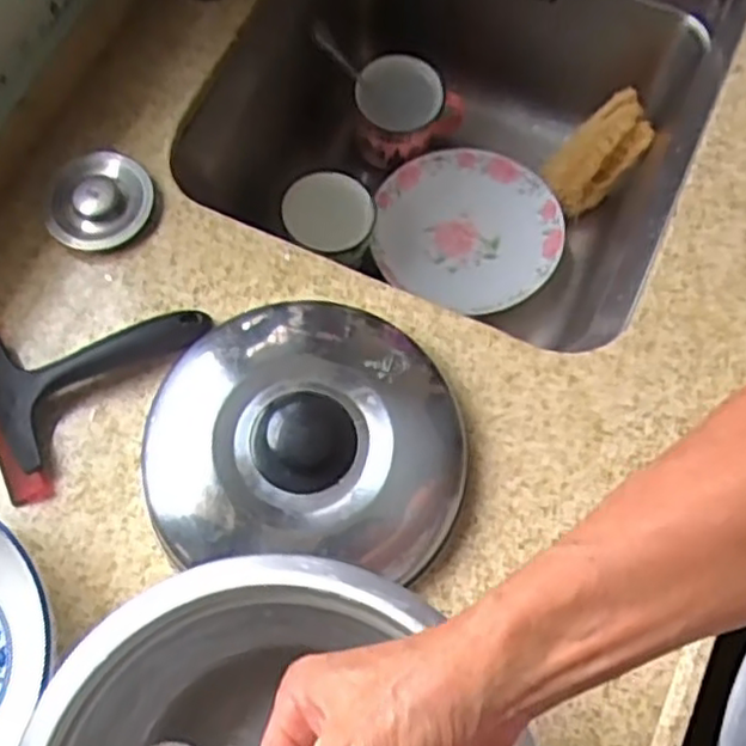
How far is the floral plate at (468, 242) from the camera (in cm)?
84.0
